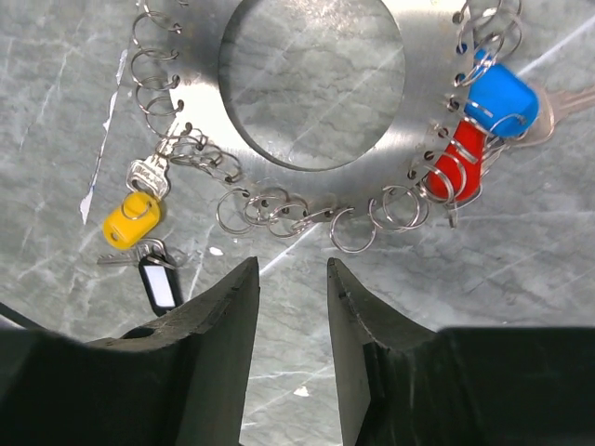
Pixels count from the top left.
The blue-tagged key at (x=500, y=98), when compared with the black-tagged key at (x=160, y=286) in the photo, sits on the right.
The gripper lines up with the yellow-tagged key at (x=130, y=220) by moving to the left.
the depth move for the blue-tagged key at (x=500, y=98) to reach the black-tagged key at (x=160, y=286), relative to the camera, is farther
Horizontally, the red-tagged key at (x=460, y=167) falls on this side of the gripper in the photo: right
